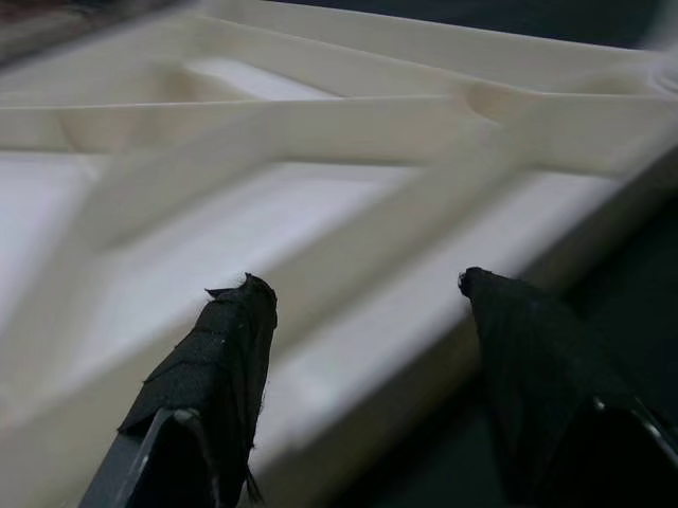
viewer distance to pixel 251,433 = 80 mm
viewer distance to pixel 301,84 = 275 mm
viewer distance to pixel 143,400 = 63 mm
